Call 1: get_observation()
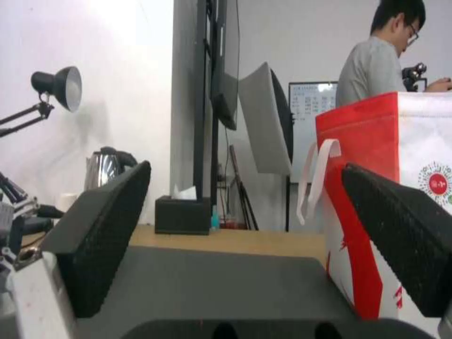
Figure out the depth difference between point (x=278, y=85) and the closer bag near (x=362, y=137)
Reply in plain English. Close to 151.8 cm.
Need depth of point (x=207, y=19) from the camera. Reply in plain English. 112.3 cm or so.
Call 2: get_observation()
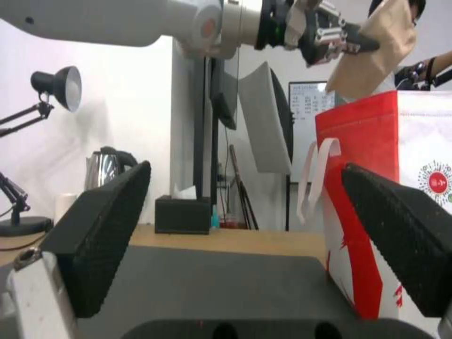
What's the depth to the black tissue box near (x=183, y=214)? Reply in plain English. About 84.8 cm.
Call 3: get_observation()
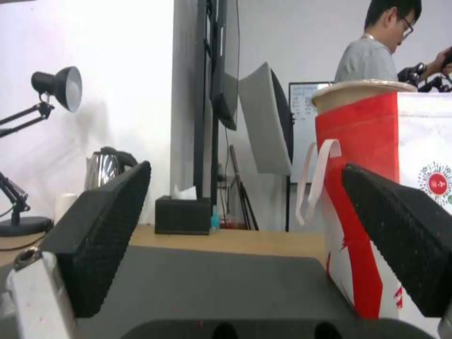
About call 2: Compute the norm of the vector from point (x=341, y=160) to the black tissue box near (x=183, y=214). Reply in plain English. I get 59.8 cm.
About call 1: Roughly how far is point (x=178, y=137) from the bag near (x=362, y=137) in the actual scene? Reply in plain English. About 80.9 cm apart.
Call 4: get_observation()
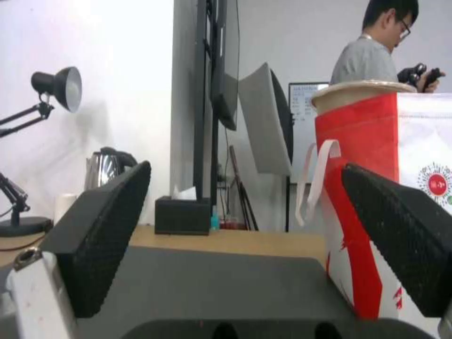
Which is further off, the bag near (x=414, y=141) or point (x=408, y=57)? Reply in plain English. I think point (x=408, y=57).
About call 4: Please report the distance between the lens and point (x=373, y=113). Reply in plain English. The camera is 33.7 cm from point (x=373, y=113).
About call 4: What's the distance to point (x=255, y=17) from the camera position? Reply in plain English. 323.4 cm, roughly.
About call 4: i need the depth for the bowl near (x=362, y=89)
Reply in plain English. Its depth is about 34.4 cm.
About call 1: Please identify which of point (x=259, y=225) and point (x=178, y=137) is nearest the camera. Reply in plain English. That's point (x=178, y=137).
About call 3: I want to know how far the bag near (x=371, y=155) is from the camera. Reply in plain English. Approximately 33.9 cm.
